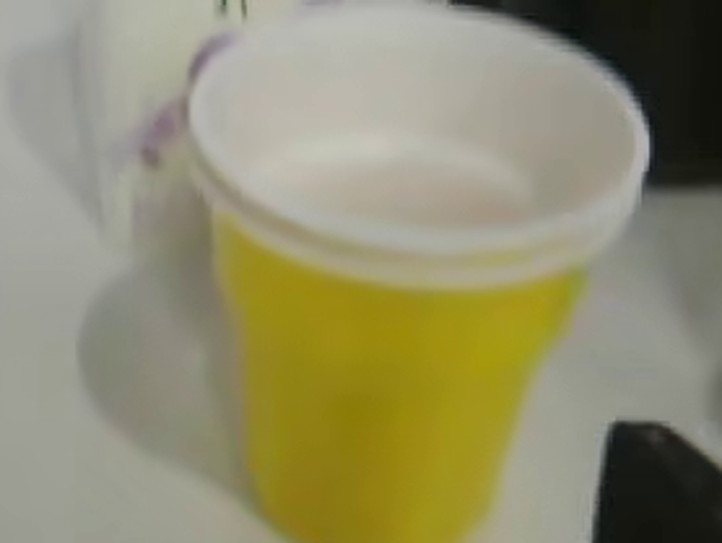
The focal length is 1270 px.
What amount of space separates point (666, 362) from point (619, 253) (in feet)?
0.12

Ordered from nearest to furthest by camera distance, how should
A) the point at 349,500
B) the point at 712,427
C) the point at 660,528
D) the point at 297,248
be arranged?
the point at 660,528 < the point at 297,248 < the point at 349,500 < the point at 712,427

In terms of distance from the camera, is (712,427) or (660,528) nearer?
(660,528)

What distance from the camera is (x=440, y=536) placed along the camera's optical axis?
23.7cm

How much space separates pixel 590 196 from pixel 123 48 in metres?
0.11

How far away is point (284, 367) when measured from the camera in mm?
207

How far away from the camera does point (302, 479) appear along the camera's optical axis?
22.7cm

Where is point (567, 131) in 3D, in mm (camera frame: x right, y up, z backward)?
(36, 25, -226)

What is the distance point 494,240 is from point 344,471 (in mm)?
56

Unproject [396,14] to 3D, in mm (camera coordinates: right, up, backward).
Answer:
(7, 47, -233)

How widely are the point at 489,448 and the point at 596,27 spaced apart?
0.423 feet

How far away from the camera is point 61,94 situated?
13.78 inches

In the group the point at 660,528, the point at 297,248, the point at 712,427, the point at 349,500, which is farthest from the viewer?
the point at 712,427

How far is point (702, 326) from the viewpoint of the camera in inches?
11.81

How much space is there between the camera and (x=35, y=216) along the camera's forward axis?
0.31 metres

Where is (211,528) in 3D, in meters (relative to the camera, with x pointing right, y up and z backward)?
(-0.028, -0.048, -0.241)

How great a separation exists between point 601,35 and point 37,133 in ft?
0.48

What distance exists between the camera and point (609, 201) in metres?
0.20

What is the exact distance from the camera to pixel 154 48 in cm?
26.7

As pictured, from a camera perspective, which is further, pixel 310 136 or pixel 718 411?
pixel 718 411

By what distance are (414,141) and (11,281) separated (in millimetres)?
106

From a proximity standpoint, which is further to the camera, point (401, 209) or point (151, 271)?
point (151, 271)

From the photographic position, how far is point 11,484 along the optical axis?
244mm
